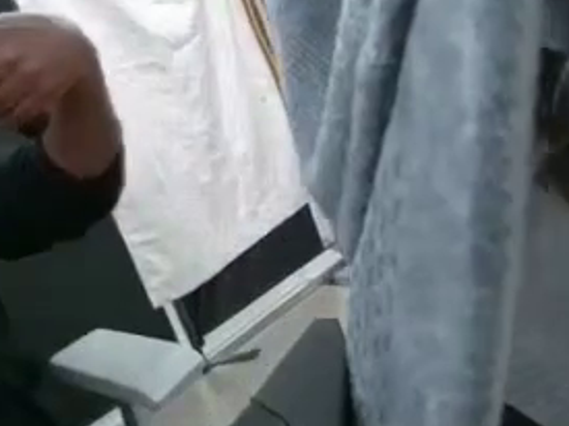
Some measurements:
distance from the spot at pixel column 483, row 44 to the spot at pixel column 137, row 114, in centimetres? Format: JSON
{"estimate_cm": 225.6}
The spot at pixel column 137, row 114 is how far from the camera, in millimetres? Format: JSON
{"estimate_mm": 2234}
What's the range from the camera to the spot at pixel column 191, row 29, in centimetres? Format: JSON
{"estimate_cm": 240.0}
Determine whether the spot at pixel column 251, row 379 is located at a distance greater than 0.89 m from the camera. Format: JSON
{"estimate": true}
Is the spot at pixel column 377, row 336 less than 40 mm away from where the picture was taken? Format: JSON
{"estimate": false}
